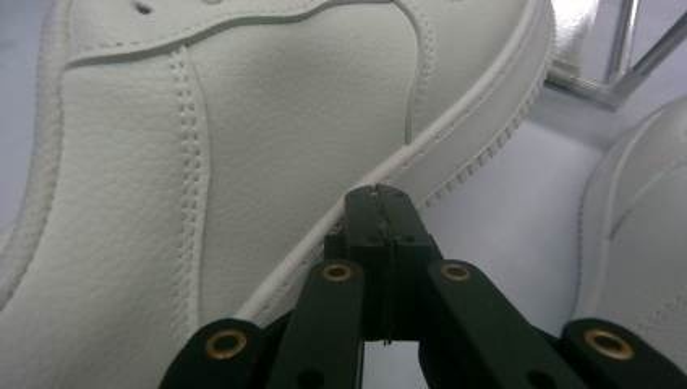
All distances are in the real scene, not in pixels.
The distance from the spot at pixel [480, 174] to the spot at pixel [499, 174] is 1.2 centimetres.
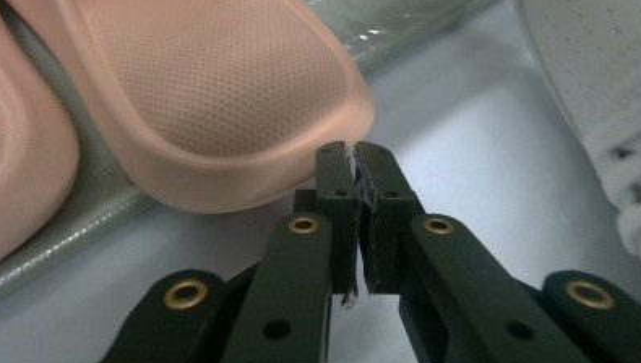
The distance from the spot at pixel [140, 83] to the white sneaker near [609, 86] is 14.5 centimetres.
